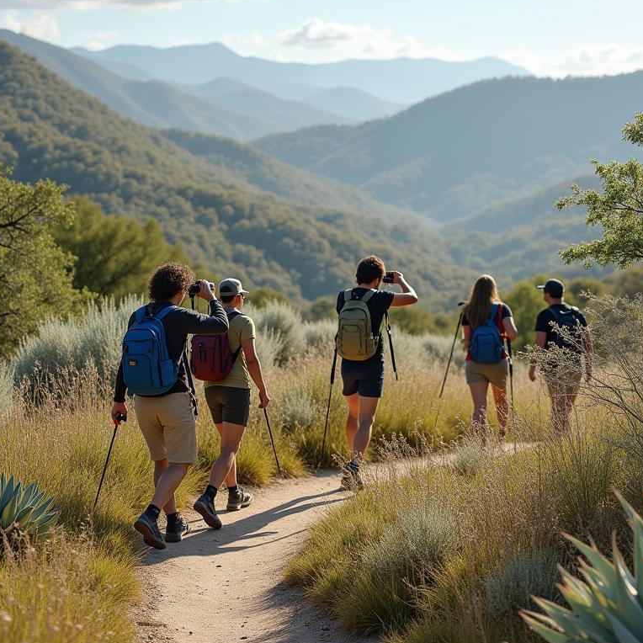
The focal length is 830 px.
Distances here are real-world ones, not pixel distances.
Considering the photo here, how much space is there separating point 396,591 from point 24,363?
8.33m

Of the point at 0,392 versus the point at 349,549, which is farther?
the point at 0,392

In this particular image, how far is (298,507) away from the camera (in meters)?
8.00

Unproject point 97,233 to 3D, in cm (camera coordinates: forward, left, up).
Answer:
(3869, 1044, 409)

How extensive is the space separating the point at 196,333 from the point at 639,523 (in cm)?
371

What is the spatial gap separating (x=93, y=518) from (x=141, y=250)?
34.5 m

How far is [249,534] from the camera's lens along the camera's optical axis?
722 centimetres

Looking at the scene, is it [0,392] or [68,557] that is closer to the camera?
[68,557]

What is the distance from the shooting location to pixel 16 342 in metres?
19.5

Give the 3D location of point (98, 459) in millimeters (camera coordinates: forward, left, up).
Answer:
(7159, 1919, -1189)

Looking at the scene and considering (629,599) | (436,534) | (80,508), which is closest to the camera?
(629,599)

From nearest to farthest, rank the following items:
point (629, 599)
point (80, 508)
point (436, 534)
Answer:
point (629, 599) → point (436, 534) → point (80, 508)

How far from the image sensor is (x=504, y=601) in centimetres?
417

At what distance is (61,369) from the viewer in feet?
35.2

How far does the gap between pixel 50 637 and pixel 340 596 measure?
2.51 meters

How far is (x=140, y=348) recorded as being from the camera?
231 inches

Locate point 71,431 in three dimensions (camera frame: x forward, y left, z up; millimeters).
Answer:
(7456, 2232, -983)

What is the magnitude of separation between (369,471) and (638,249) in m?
2.74

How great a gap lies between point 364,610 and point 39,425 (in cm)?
371

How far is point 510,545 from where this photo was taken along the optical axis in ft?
14.6

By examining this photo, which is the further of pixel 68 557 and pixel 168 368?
pixel 168 368

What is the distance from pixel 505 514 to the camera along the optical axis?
4834mm

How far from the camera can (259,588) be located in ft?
19.9
